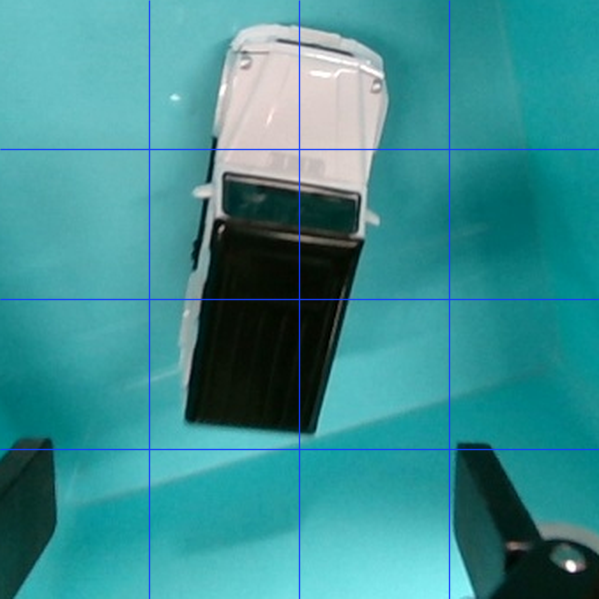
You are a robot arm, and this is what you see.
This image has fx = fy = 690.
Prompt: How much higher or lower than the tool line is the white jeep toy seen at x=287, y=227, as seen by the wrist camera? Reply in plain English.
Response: From the hand camera's perspective, the white jeep toy seen at x=287, y=227 is offset from the gripper centerline by 5.1 centimetres up.

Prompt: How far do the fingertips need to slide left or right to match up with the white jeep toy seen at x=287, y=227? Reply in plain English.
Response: Relative to the jaws, the side-to-side position of the white jeep toy seen at x=287, y=227 is 0.6 centimetres to the right.

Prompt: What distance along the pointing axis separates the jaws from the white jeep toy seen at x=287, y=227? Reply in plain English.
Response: Measured along the approach axis, the fingertips are short of the white jeep toy seen at x=287, y=227 by 3.6 centimetres.

